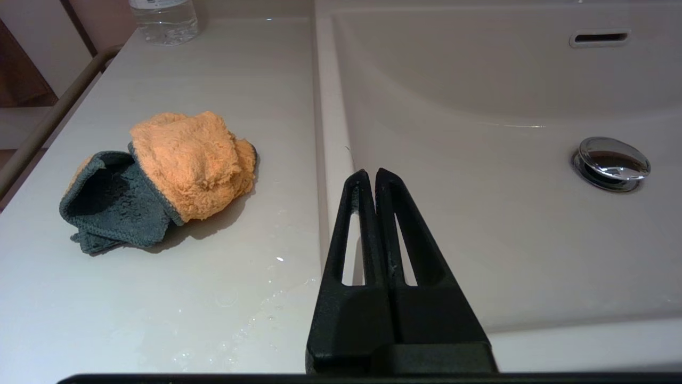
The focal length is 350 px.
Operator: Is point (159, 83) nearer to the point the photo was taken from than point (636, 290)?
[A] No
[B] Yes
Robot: [A] No
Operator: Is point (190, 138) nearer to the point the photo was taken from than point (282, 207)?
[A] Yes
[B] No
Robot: [A] Yes
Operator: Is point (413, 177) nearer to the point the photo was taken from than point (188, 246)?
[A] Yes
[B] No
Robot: [B] No
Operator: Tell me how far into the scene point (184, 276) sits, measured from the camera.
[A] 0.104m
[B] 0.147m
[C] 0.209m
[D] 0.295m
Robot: [C] 0.209m
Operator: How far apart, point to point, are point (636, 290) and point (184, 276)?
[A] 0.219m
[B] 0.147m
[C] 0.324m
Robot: [C] 0.324m
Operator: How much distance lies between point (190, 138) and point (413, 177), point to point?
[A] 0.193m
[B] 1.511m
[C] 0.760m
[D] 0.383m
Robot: [A] 0.193m
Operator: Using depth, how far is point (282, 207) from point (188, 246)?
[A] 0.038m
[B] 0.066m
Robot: [B] 0.066m
